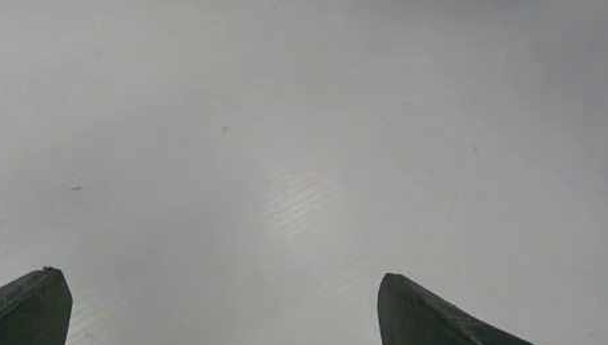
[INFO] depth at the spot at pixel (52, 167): 33.6 centimeters
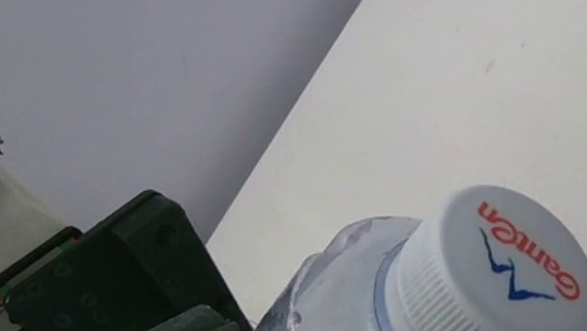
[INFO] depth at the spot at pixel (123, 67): 76.3 centimeters
